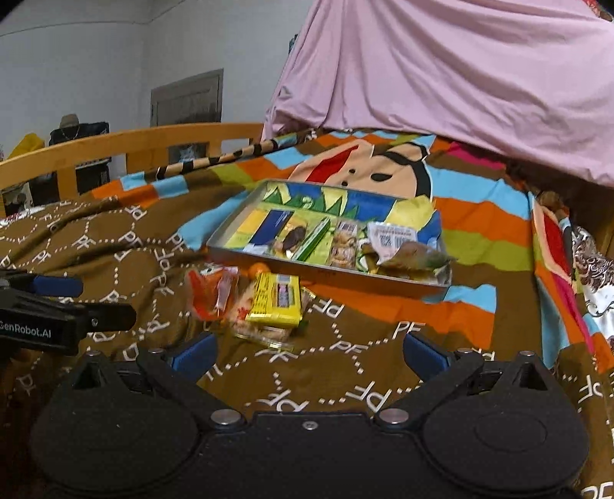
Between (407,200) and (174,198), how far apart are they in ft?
1.423

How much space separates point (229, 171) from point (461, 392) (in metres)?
0.598

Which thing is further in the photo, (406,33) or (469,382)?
(406,33)

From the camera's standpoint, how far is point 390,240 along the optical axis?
1.409ft

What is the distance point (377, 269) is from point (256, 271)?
0.563 feet

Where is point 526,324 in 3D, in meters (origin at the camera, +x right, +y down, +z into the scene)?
(0.272, 0.075, 0.280)

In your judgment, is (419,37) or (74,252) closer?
(74,252)

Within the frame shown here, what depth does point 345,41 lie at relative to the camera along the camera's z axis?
830mm

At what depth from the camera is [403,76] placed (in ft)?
2.354

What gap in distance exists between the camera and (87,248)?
300mm

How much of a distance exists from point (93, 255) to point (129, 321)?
22.8 centimetres

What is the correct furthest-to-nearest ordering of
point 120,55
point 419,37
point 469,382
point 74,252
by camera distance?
point 120,55
point 419,37
point 74,252
point 469,382

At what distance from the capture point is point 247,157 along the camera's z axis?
0.717 metres

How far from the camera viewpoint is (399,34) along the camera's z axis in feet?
2.232

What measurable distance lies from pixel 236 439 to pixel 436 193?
60.1cm

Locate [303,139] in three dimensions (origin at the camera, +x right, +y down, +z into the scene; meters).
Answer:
(-0.023, -0.396, 0.848)

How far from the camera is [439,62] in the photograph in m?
0.616

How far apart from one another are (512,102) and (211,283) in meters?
0.746

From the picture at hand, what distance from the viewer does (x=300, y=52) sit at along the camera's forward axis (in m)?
0.852

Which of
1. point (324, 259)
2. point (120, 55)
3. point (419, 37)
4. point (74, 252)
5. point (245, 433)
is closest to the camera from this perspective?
point (245, 433)

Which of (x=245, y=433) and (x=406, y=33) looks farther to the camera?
(x=406, y=33)

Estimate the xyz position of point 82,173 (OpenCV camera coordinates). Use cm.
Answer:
(-173.8, -69.4, 158.8)

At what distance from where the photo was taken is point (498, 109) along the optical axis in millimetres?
518
